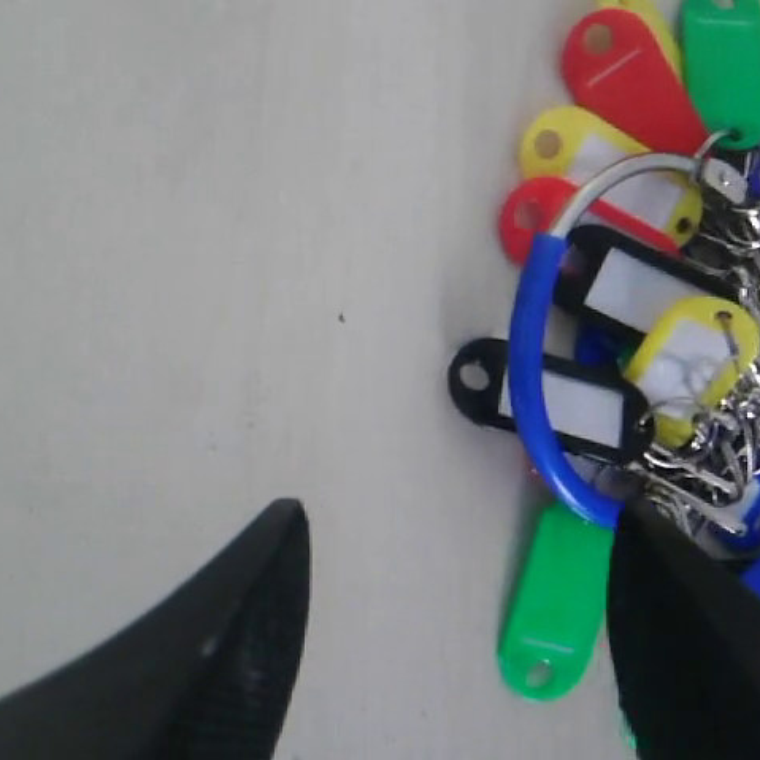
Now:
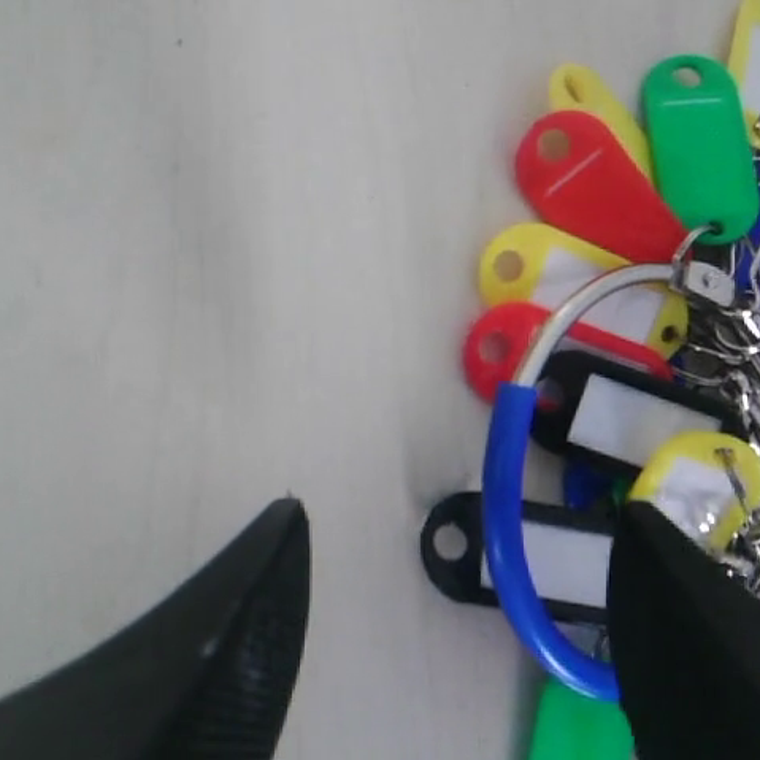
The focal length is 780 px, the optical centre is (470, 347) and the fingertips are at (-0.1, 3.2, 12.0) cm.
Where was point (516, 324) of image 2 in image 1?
[550, 197]
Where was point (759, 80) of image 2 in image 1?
out of view
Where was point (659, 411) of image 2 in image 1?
[668, 286]
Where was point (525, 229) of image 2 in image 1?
[566, 112]
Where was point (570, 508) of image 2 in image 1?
[582, 364]
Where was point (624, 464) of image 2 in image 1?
[632, 330]
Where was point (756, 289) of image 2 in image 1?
out of view
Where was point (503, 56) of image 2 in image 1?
out of view
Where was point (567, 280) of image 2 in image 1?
[599, 162]
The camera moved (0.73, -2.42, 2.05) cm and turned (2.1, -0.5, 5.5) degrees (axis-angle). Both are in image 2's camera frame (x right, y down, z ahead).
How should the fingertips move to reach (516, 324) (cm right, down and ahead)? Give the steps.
In image 1: (550, 197)
Lens distortion: small
Corrected for the turn = (550, 197) rotated by (-2.1, 0.5, -5.5) degrees = (543, 219)
Shift in y = 219 - 324 = -105 px
Pixels from centre = 219 - 347 = -128 px
Depth = (focal length * move down - pixels from centre * move ahead) / shift = (780 * (-2.42) - (-128) * 2.05) / (-105) = (-1887.6 - (-262.4)) / (-105) = -1625.2 / (-105) = 15.5 cm
Right of the camera = (x - centre x) * depth / focal length = (516 - 470) * 15.5 / 780 = 0.9 cm
Down from the camera = (y - centre y) * depth / focal length = (324 - 347) * 15.5 / 780 = -0.5 cm
From the fingertips = (right, down, depth) - fingertips = (0.9, -0.5, 15.5) - (-0.1, 3.2, 12.0) = (1.0, -3.7, 3.5) cm
Between the fingers? no
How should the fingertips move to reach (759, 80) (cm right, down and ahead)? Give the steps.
In image 1: out of view, so can't triangulate
Estimated depth: about 19.1 cm
Right of the camera = (x - centre x) * depth / focal length = (759 - 470) * 19.1 / 780 = 7.1 cm
Down from the camera = (y - centre y) * depth / focal length = (80 - 347) * 19.1 / 780 = -6.5 cm
From the fingertips = (right, down, depth) - fingertips = (7.1, -6.5, 19.1) - (-0.1, 3.2, 12.0) = (7.2, -9.7, 7.1) cm
Between the fingers? no
